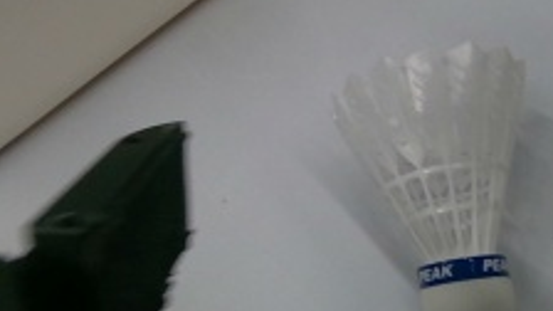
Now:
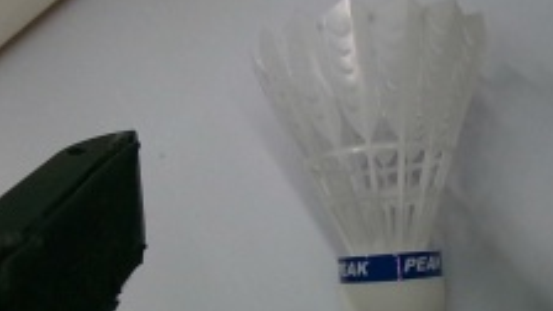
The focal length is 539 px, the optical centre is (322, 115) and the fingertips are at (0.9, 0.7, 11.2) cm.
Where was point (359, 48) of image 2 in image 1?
[436, 85]
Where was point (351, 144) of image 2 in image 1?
[431, 165]
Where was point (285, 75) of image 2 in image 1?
[372, 111]
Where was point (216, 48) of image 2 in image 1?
[266, 106]
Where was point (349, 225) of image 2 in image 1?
[428, 238]
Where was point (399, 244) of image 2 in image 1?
[476, 249]
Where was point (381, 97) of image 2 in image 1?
[456, 124]
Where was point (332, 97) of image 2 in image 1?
[414, 126]
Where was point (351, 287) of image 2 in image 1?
[434, 290]
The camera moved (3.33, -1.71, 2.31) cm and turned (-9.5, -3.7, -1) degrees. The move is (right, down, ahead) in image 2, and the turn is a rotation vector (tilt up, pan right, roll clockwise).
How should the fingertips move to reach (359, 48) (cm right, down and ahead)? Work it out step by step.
Match in image 1: (436, 85)
Lens distortion: small
With the camera's turn undone = (436, 85) rotated by (9.5, 3.7, 1) degrees = (477, -5)
Disparity in x = 477 - 359 = 118 px
Pixels from centre = 477 - 322 = 155 px
Depth = (focal length × move right - pixels from centre × move ahead) / disparity = (539 × 3.33 - 155 × 2.31) / 118 = (1794.87 - 358.05) / 118 = 1436.82 / 118 = 12.2 cm
Right of the camera = (x - centre x) × depth / focal length = (359 - 322) × 12.2 / 539 = 0.8 cm
Down from the camera = (y - centre y) × depth / focal length = (48 - 115) × 12.2 / 539 = -1.5 cm
Offset = (right, down, depth) - fingertips = (0.8, -1.5, 12.2) - (0.9, 0.7, 11.2) = (-0.1, -2.2, 1.0) cm
If I closed now, would that point be between the fingertips? no
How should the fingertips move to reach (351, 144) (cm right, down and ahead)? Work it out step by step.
Match in image 1: (431, 165)
Lens distortion: small
With the camera's turn undone = (431, 165) rotated by (9.5, 3.7, 1) degrees = (467, 78)
Disparity in x = 467 - 351 = 116 px
Pixels from centre = 467 - 322 = 145 px
Depth = (focal length × move right - pixels from centre × move ahead) / disparity = (539 × 3.33 - 145 × 2.31) / 116 = (1794.87 - 334.95) / 116 = 1459.92 / 116 = 12.6 cm
Right of the camera = (x - centre x) × depth / focal length = (351 - 322) × 12.6 / 539 = 0.7 cm
Down from the camera = (y - centre y) × depth / focal length = (144 - 115) × 12.6 / 539 = 0.7 cm
Offset = (right, down, depth) - fingertips = (0.7, 0.7, 12.6) - (0.9, 0.7, 11.2) = (-0.2, 0.0, 1.4) cm
If I closed now, would that point be between the fingertips? maybe
